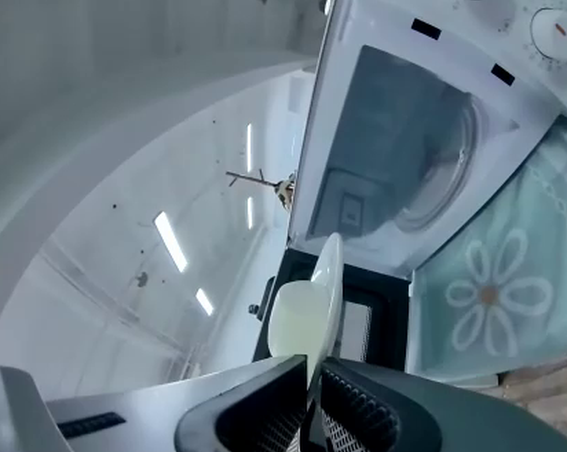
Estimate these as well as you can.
Operator: what is distance of the spot at (365, 304) to the camera
Use m. Roughly is fine.
Robot: 0.3
Operator: The spot at (259, 140) is how far from the camera? Use m. Roughly is fine.
Robot: 3.8
Operator: distance camera the spot at (255, 105)
Use m. Roughly is fine.
Robot: 3.3
Operator: farther from camera: the spot at (160, 176) or the spot at (168, 373)?
Robot: spot at (168, 373)
